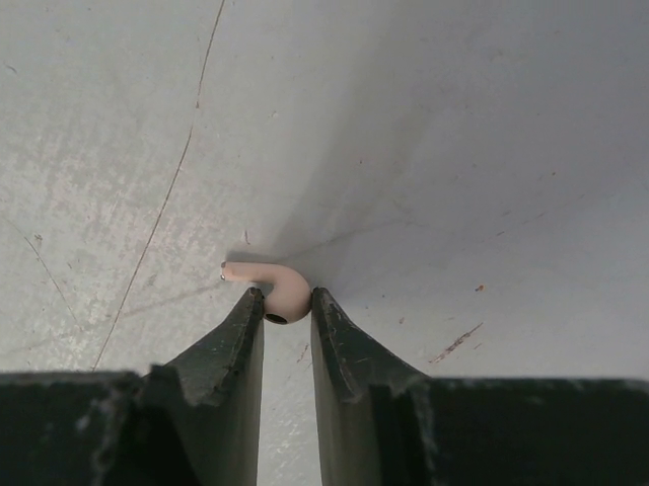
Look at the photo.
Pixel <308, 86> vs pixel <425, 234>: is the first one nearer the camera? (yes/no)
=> Yes
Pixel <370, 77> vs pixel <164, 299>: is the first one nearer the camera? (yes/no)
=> Yes
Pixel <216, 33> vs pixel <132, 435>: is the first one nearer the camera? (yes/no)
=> No
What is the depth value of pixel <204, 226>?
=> About 13.7cm
